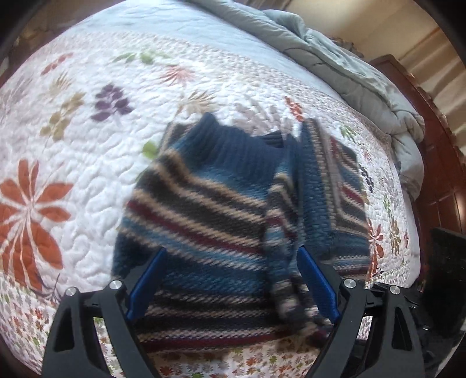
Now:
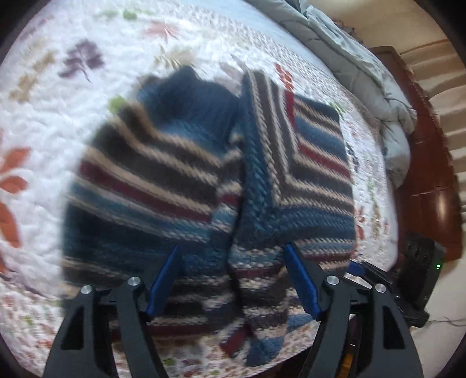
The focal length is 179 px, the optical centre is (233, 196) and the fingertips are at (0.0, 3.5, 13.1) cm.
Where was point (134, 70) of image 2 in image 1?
[160, 115]
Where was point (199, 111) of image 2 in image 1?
[226, 156]
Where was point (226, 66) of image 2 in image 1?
[240, 107]
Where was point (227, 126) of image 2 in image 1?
[251, 168]
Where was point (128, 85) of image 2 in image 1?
[156, 130]
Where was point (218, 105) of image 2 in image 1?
[240, 149]
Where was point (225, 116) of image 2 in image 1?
[247, 158]
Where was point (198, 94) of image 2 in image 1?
[223, 140]
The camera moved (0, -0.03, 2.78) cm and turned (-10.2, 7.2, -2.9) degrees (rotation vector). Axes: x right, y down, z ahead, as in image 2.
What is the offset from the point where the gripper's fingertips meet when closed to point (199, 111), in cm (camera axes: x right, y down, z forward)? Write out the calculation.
Match in image 1: (226, 156)
Lens distortion: small
Corrected for the turn = (226, 156) rotated by (10.2, -7.2, 2.9) degrees = (205, 119)
Disparity in y = 119 − 111 = 8 px, too small to triangulate
Depth by eye ≈ 15.0 cm
Right of the camera ≈ -3.1 cm
Down from the camera ≈ -7.9 cm
Offset = (right, down, depth) − fingertips = (-3.1, -7.9, 15.0) − (0.0, 3.5, 13.1) = (-3.1, -11.4, 1.9) cm
Between the fingers? no
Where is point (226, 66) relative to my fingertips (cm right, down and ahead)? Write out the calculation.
Match in image 1: (240, 107)
Lens distortion: too large to triangulate
Depth by eye ≈ 22.8 cm
Right of the camera ≈ -1.1 cm
Down from the camera ≈ -20.6 cm
Offset = (right, down, depth) − fingertips = (-1.1, -20.6, 22.8) − (0.0, 3.5, 13.1) = (-1.1, -24.1, 9.7) cm
Between the fingers? no
